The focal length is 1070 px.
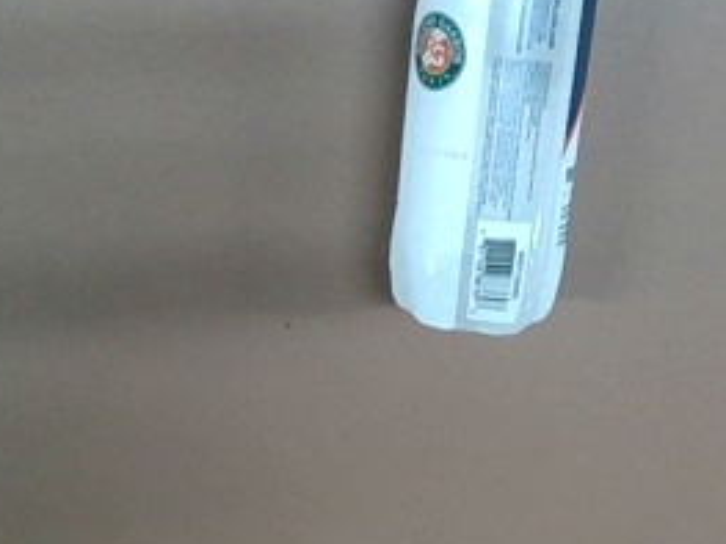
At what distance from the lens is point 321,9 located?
18.77 inches

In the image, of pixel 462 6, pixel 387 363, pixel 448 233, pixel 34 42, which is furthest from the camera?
pixel 387 363

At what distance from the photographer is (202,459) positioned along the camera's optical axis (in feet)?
1.787

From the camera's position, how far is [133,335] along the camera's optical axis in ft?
1.725

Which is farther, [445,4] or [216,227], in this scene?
[216,227]

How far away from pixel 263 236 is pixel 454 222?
0.109 meters

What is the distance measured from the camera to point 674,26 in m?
0.471

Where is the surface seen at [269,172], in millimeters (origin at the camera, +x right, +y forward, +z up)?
(-41, 500, 45)

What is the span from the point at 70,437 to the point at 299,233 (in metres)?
0.152

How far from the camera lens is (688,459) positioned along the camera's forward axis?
0.537 meters

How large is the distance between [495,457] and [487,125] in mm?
194

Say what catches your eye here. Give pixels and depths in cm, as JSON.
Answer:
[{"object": "can", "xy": [501, 64], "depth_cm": 41.2}]

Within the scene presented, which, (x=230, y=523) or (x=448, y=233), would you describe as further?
(x=230, y=523)

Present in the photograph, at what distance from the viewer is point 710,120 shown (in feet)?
1.586

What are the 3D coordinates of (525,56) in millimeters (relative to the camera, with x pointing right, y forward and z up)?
(64, 411, 84)

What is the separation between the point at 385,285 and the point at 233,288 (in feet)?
0.232

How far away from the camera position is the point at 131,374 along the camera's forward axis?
20.95 inches

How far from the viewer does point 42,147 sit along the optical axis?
0.500m
